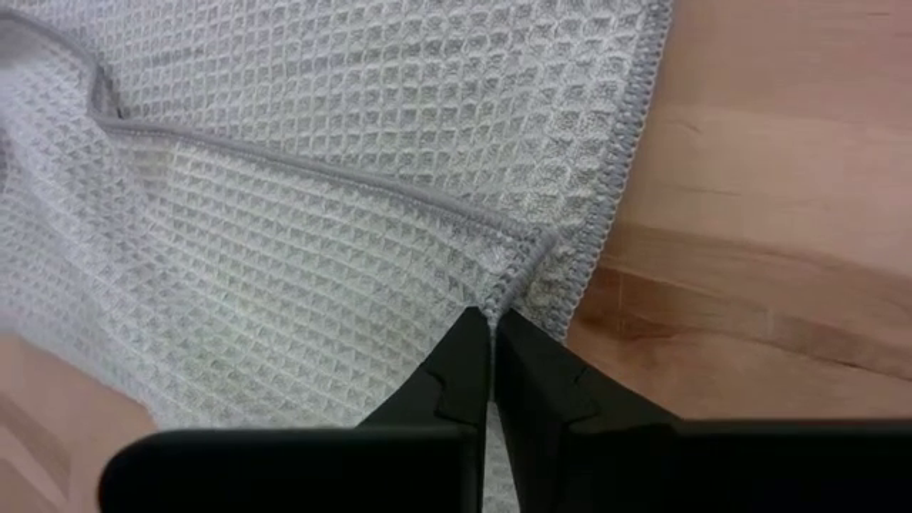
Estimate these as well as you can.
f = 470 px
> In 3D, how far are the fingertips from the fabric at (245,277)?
4 inches
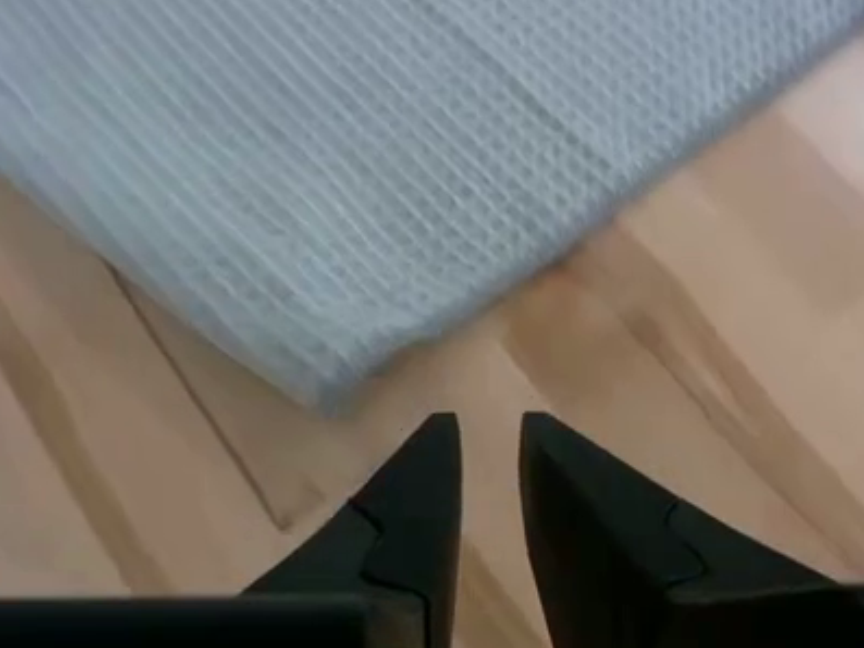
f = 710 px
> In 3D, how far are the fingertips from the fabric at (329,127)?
7 inches
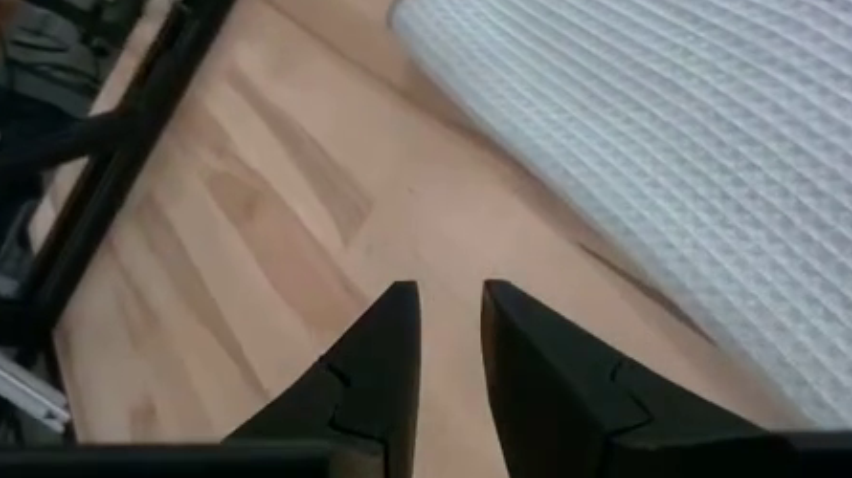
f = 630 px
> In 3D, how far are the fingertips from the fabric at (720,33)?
8 inches
